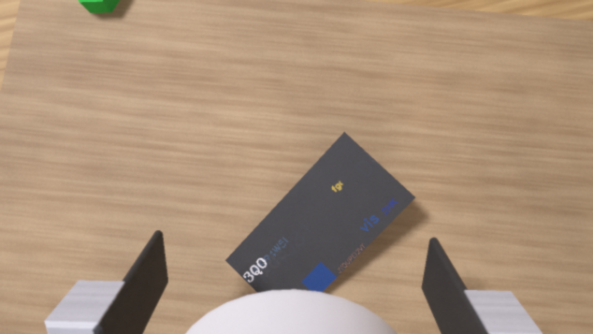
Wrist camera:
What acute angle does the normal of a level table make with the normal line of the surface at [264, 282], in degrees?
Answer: 14 deg.
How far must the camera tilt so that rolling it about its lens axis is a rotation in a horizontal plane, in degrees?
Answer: 9 deg.
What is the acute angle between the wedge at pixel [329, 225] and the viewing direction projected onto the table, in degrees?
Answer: 48 deg.
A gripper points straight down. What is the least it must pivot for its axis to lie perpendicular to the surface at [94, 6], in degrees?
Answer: 88 deg.
